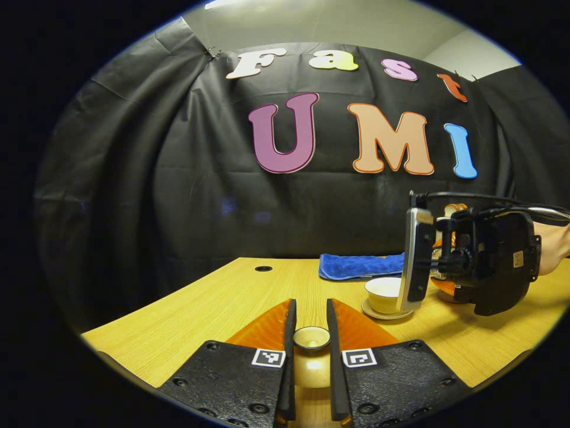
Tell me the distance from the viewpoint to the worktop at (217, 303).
The distance from the camera to the worktop at (217, 303) comes out to 31.3 cm.

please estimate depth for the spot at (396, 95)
The z-distance from the camera to the spot at (396, 95) is 54.5 cm.

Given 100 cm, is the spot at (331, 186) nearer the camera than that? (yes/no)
Yes.

